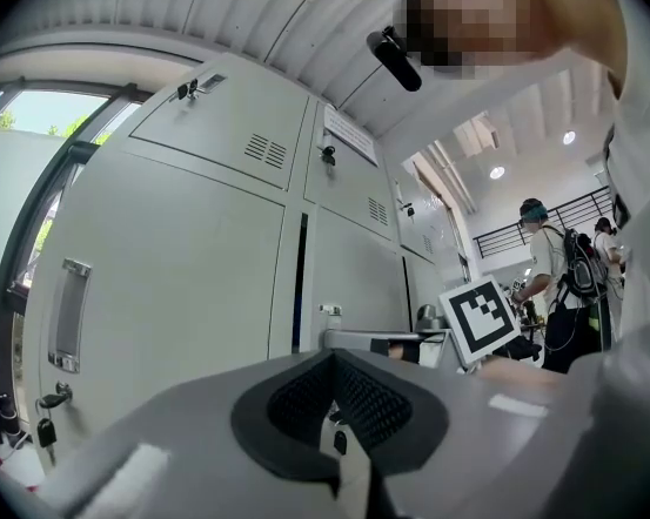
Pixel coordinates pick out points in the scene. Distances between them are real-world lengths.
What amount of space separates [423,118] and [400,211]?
1.410 meters

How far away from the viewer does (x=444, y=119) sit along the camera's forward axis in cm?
106.5

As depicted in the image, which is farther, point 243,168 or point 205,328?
point 243,168

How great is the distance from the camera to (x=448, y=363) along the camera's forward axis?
0.116 m

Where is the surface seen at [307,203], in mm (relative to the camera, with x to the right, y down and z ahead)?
(-30, -95, 294)

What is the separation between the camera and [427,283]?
1.576 ft

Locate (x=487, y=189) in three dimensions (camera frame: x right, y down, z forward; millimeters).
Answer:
(5617, -2530, 4577)

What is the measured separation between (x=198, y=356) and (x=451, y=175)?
613.2 cm

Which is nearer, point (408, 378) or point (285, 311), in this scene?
point (408, 378)

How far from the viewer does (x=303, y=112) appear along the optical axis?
38.3 cm

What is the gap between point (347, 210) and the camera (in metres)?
0.352

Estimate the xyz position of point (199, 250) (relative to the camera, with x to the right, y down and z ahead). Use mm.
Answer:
(-141, -11, 179)

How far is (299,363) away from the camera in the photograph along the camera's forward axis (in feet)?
0.290

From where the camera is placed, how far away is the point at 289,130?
0.328m

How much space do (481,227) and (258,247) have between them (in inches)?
281.22

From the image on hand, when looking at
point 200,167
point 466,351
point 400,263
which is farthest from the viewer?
point 400,263

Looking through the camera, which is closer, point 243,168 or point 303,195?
point 243,168

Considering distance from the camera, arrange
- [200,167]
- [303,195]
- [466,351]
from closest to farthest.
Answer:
[466,351]
[200,167]
[303,195]

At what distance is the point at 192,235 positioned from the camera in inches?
7.04

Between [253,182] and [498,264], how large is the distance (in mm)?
6957

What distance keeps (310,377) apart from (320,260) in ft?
0.663

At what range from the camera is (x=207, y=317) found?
0.165 meters

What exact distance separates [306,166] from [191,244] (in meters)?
0.247
